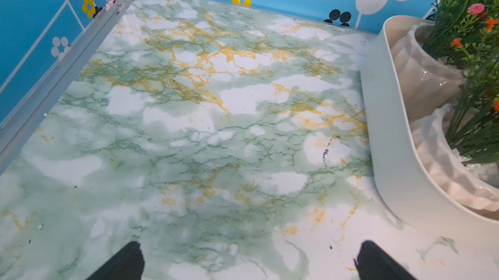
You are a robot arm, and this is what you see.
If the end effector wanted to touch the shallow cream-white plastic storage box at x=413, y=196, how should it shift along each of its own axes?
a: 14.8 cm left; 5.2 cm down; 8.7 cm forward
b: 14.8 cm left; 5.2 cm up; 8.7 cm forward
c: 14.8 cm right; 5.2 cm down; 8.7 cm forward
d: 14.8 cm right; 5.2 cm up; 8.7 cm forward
c: 14.8 cm right; 5.2 cm down; 8.7 cm forward
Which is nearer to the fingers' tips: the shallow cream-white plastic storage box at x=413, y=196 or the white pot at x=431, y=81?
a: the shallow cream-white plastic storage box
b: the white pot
a: the shallow cream-white plastic storage box
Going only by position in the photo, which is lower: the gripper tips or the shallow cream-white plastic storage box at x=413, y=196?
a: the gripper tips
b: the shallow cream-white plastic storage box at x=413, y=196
a: the gripper tips
